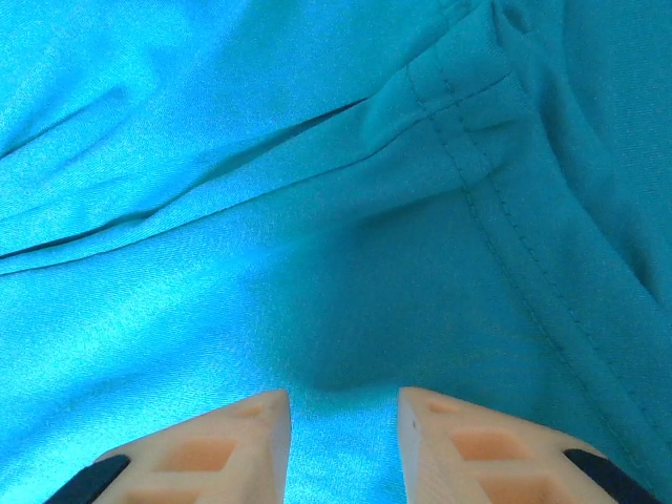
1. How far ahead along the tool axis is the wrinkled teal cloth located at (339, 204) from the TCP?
Around 0.03 m
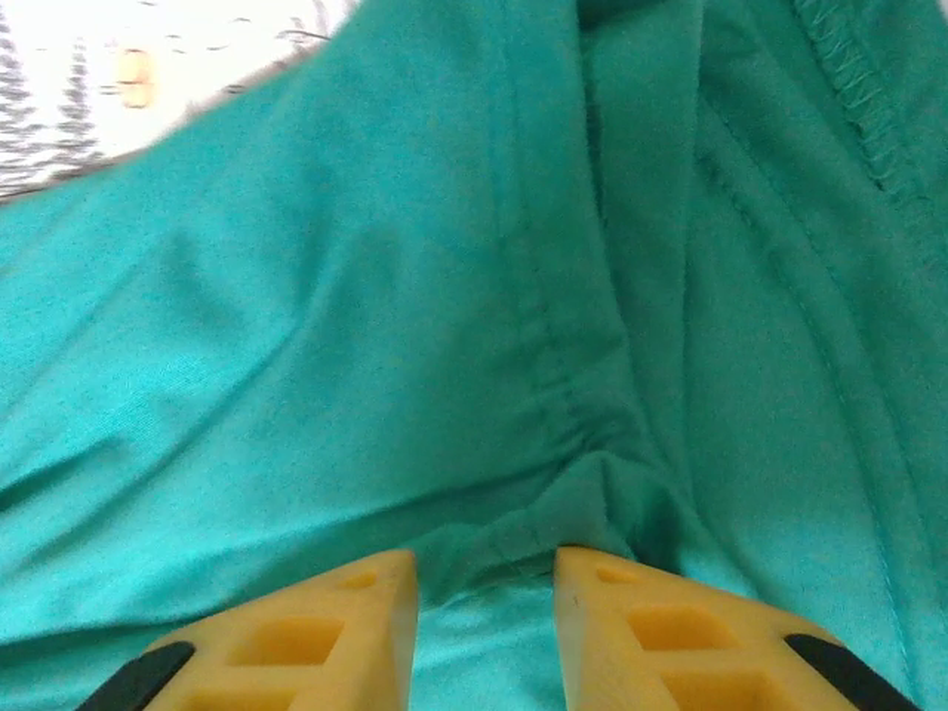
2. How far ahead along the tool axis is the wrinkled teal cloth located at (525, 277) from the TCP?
Around 0.03 m
